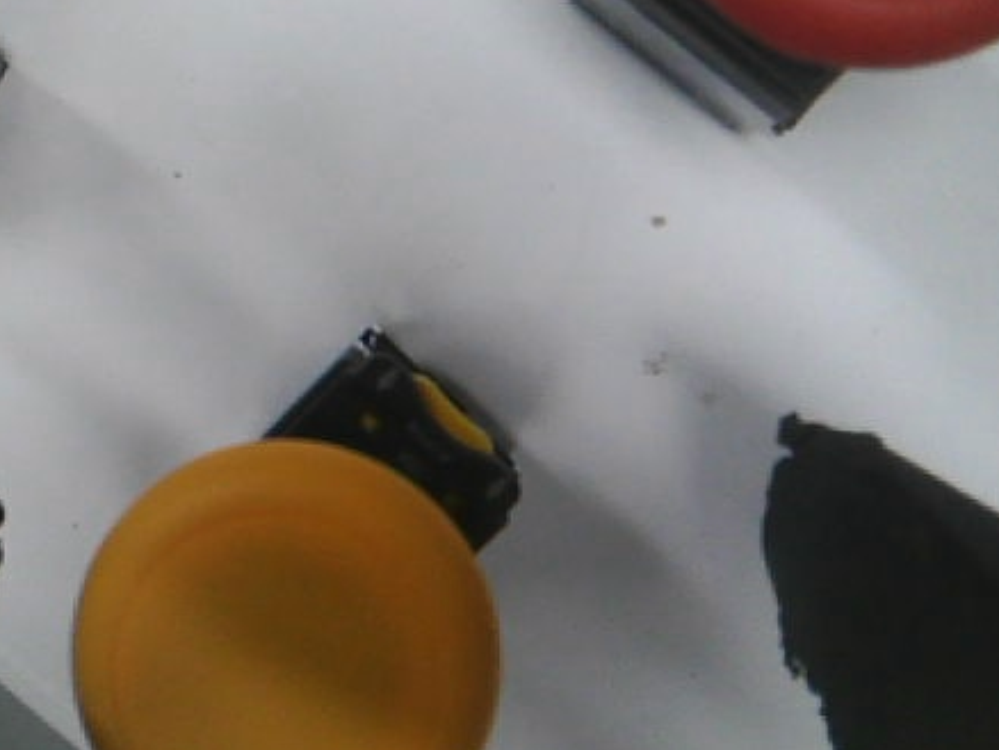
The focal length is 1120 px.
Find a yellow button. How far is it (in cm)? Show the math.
Pixel: (288, 646)
Edges: (76, 646), (498, 646)
Size in the image = 498 − 76 = 422 px
Real size ≈ 3.8 cm
Distance = focal length × real size ÷ size in the image = 1120 × 3.8 ÷ 422 = 10.1 cm
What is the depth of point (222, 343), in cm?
17.3
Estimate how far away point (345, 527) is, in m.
0.10
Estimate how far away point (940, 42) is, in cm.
9.1
